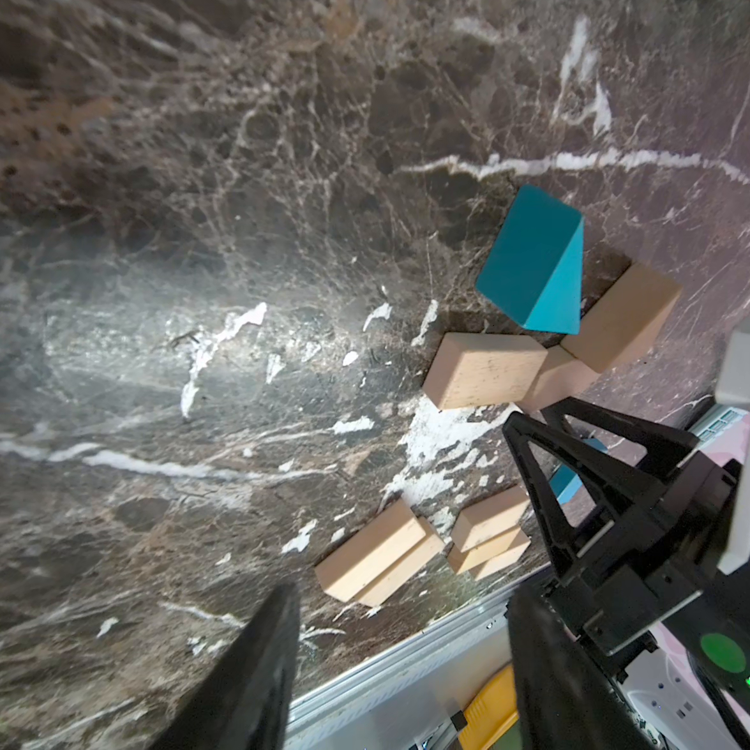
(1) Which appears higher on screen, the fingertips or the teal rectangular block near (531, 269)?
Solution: The teal rectangular block near (531, 269).
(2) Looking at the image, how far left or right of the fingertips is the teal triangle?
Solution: Right 0.056 metres.
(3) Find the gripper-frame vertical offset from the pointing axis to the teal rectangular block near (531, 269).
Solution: Up 0.048 metres.
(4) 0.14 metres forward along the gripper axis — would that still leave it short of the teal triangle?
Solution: No.
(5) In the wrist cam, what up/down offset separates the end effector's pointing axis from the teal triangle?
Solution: Up 0.035 metres.
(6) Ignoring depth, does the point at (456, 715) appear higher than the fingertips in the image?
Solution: No.
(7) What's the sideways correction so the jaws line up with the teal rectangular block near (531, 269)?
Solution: Right 0.045 metres.
